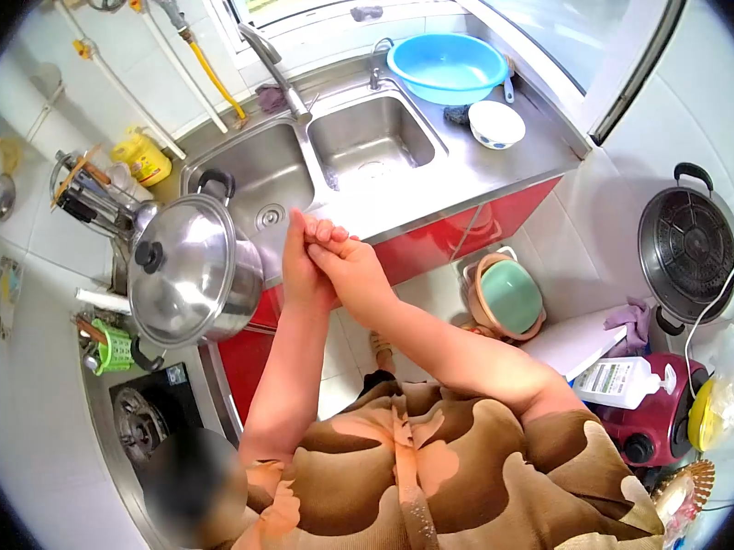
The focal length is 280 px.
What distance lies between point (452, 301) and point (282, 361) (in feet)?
3.69

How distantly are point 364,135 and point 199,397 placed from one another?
0.90 metres

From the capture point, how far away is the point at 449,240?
4.169 ft

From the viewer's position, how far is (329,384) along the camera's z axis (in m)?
1.13

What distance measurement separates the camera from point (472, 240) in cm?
126.2

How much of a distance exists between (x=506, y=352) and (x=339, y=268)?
7.87 inches

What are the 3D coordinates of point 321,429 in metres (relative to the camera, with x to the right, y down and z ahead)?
(-0.047, 0.157, 0.255)

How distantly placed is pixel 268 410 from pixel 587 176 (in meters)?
0.91

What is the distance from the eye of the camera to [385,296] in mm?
296

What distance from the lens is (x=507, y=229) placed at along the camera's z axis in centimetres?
119.6

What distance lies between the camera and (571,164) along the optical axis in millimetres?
638

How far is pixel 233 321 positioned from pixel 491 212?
1.17m

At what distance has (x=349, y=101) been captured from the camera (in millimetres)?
740

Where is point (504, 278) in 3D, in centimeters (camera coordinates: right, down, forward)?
(59.7, 1.8, 112.9)

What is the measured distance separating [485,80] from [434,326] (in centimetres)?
77.6

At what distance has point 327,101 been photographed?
742mm

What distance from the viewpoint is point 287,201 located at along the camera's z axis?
94.2 cm

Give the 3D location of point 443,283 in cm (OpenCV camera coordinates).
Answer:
(35.0, 4.0, 125.7)
